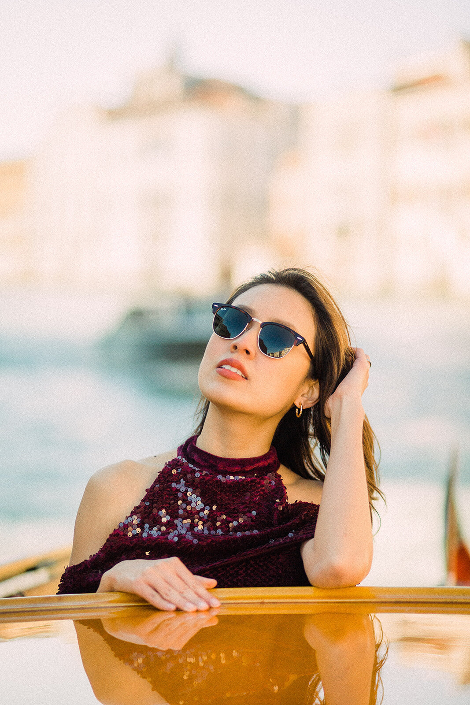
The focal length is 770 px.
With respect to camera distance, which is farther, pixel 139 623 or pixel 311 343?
pixel 311 343

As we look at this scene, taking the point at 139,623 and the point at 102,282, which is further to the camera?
the point at 102,282

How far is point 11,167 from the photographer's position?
1944 inches

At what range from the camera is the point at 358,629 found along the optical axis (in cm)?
95

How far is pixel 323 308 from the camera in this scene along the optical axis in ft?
5.01

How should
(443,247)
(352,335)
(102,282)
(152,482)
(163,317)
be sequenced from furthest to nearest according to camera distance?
(102,282) → (443,247) → (163,317) → (352,335) → (152,482)

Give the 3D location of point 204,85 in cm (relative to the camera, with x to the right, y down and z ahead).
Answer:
(-194, -1679, 4841)

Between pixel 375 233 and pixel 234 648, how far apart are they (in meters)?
36.3

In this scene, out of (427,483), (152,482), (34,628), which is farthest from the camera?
(427,483)

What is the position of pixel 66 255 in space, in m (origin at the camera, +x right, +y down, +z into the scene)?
(-10.30, -5.90, 46.94)

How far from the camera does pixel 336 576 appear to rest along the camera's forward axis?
1.13 meters

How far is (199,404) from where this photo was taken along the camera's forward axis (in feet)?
5.63

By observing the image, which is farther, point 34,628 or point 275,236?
point 275,236

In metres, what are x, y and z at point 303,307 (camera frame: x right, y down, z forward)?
(0.13, -0.09, 1.51)

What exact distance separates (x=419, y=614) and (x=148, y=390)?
26.3 meters

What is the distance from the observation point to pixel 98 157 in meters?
46.9

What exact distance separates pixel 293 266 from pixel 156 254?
4179 centimetres

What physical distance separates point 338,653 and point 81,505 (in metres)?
0.61

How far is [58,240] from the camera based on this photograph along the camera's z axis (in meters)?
48.0

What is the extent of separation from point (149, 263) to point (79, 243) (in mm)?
6566

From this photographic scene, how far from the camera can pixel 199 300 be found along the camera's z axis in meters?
34.6

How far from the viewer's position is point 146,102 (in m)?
46.4

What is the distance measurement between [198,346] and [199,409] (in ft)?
87.7
